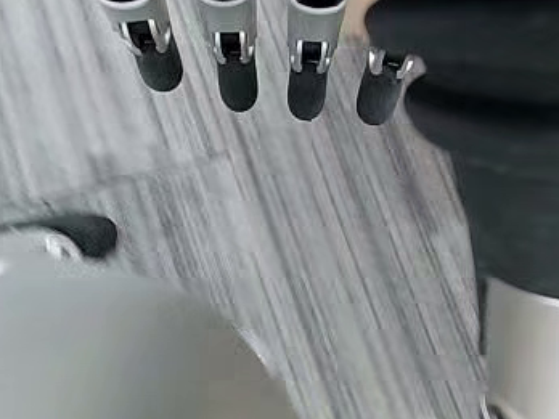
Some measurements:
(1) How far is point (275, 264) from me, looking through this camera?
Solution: 24.0 inches
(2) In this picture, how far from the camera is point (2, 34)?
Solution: 25.0 inches
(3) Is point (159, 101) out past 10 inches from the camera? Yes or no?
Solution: yes
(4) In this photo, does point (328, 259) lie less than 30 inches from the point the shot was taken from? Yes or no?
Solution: yes
